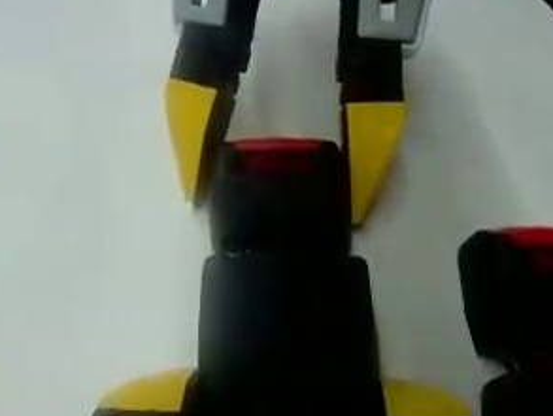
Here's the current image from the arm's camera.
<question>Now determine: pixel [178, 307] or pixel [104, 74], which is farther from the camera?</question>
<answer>Pixel [104, 74]</answer>
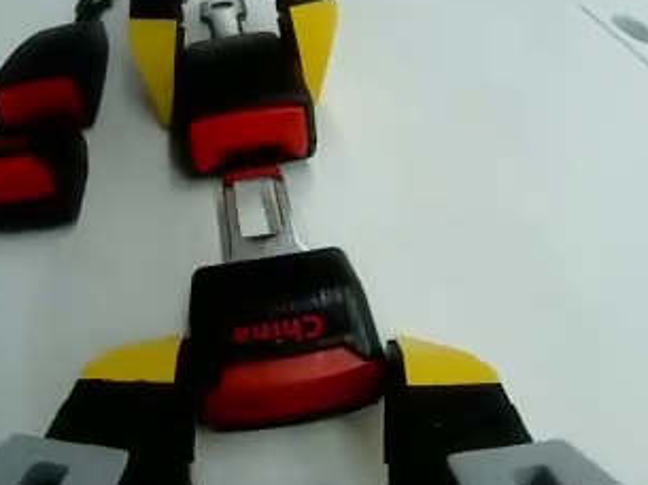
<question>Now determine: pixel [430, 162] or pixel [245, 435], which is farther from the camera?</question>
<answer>Pixel [430, 162]</answer>
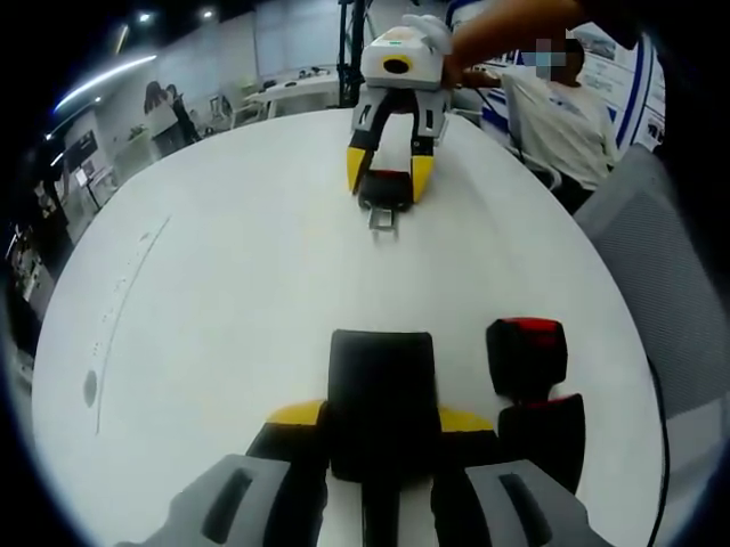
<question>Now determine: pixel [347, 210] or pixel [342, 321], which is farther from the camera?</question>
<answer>Pixel [347, 210]</answer>
